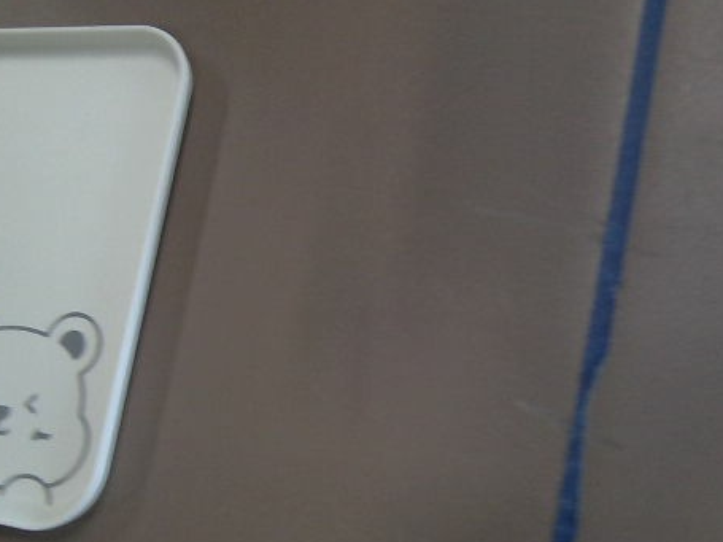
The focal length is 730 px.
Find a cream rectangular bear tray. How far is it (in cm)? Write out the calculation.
Pixel: (23, 202)
Edge pixels: (34, 29), (34, 530)
Size in the image = 530 − 29 = 501 px
Physical size ≈ 28.2 cm
Depth = focal length × physical size ÷ size in the image = 730 × 28.2 ÷ 501 = 41.1 cm
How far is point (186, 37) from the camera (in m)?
0.401
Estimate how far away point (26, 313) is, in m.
0.392
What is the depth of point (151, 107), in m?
0.396
